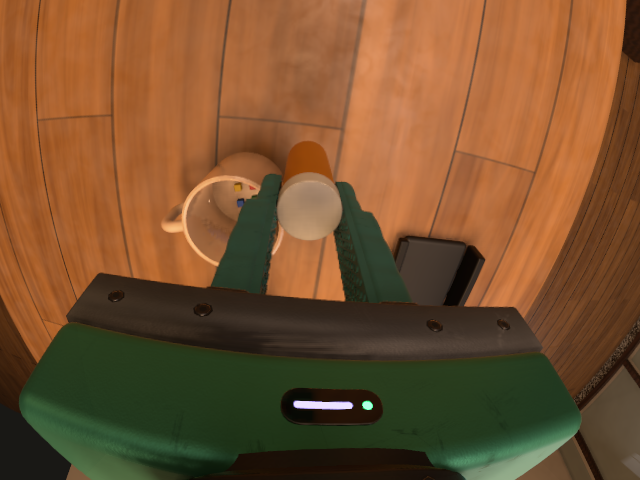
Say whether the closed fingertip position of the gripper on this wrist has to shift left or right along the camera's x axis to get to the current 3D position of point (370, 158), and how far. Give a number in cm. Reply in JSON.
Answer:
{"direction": "right", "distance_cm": 6.3}

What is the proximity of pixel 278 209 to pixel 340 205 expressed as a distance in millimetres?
32

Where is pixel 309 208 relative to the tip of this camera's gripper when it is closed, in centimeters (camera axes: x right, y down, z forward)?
(0.3, 1.4, -4.6)

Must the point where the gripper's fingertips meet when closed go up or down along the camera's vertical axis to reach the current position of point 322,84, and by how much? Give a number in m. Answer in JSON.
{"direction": "up", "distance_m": 0.124}

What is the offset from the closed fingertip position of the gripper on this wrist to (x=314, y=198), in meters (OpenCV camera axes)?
(0.006, 0.009, -0.049)

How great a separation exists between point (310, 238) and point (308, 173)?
0.03 metres

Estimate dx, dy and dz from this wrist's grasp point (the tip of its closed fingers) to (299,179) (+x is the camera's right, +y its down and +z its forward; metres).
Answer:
(-0.001, -0.001, -0.050)

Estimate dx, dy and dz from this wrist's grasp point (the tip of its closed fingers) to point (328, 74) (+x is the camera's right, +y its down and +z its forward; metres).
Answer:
(0.017, -0.134, 0.077)

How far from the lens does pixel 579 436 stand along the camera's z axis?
2.15 meters

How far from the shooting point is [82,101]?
269 millimetres

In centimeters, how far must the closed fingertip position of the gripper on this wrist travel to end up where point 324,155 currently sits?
3.5

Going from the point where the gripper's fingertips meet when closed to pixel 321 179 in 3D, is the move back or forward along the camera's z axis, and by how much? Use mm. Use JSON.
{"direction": "back", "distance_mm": 48}

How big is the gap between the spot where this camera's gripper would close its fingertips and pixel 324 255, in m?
0.19

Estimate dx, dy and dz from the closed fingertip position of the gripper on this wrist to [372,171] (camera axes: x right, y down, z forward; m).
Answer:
(0.066, -0.045, 0.130)

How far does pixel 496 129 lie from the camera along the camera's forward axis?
31.3cm

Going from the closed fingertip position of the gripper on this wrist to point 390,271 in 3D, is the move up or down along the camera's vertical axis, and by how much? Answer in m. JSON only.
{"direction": "down", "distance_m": 0.042}

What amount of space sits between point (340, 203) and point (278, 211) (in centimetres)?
3.2

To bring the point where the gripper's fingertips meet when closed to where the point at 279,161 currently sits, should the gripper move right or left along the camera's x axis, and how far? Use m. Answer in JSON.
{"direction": "left", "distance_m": 0.034}

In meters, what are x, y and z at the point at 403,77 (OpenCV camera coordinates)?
(0.085, -0.166, 0.286)

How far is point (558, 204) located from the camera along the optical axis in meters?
0.36
